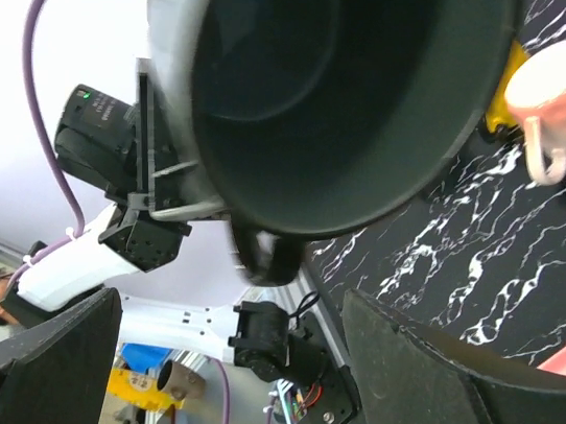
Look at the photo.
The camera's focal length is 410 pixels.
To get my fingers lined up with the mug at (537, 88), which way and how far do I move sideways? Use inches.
Around 11.4 inches to the right.
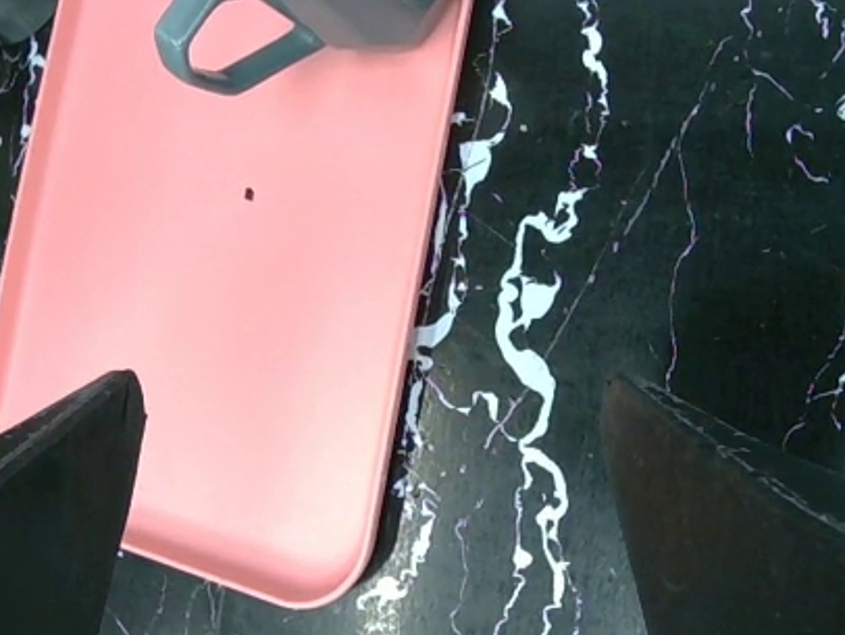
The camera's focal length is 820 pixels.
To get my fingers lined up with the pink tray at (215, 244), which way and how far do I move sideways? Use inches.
Around 2.8 inches to the left.
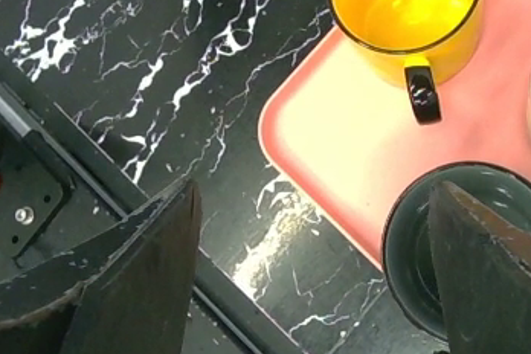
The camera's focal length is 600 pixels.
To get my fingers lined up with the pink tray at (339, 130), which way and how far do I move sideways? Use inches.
Around 0.6 inches to the right.
